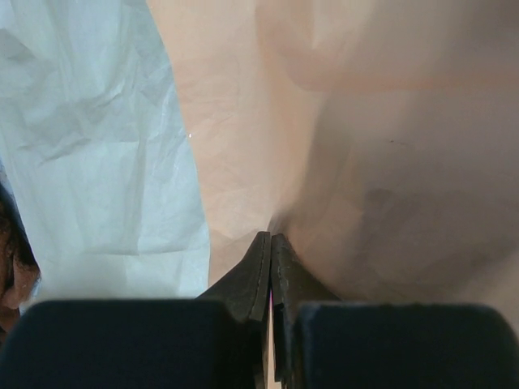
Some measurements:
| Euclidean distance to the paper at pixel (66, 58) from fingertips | 0.172 meters |
